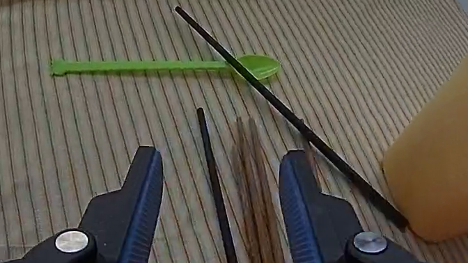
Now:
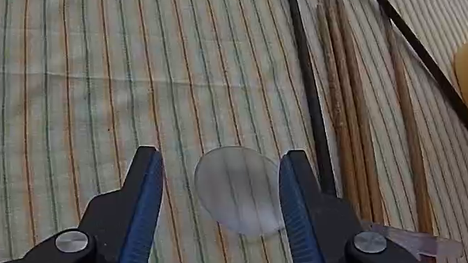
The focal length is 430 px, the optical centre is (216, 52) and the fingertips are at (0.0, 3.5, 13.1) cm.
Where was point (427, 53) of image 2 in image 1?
[348, 164]
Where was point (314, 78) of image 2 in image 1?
[227, 217]
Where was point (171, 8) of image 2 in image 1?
[100, 176]
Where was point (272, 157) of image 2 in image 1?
out of view
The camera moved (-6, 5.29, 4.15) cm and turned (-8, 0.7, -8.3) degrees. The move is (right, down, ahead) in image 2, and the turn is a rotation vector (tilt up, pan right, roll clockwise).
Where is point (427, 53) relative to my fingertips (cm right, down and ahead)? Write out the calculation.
Same point in image 1: (348, 164)
Lens distortion: too large to triangulate
Depth by eye ≈ 26.4 cm
Right of the camera ≈ 14.2 cm
Down from the camera ≈ 0.1 cm
From the fingertips = (right, down, depth) - fingertips = (14.2, 0.1, 26.4) - (0.0, 3.5, 13.1) = (14.2, -3.4, 13.3) cm
Would closing now pinch that exact spot? no
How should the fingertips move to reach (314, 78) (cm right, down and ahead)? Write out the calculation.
Same point in image 1: (227, 217)
Lens distortion: small
Corrected for the turn = (227, 217) rotated by (8, -0.7, 8.3) degrees = (203, 151)
Shift in x = 203 - 314 = -111 px
Pixels from centre = 203 - 216 = -13 px
Depth = (focal length * move right - pixels from centre * move ahead) / shift = (430 * (-6) - (-13) * 4.15) / (-111) = (-2580 - (-53.95)) / (-111) = -2526.05 / (-111) = 22.8 cm
Right of the camera = (x - centre x) * depth / focal length = (314 - 216) * 22.8 / 430 = 5.2 cm
Down from the camera = (y - centre y) * depth / focal length = (78 - 52) * 22.8 / 430 = 1.4 cm
From the fingertips = (right, down, depth) - fingertips = (5.2, 1.4, 22.8) - (0.0, 3.5, 13.1) = (5.2, -2.1, 9.7) cm
Would closing now pinch that exact spot? no
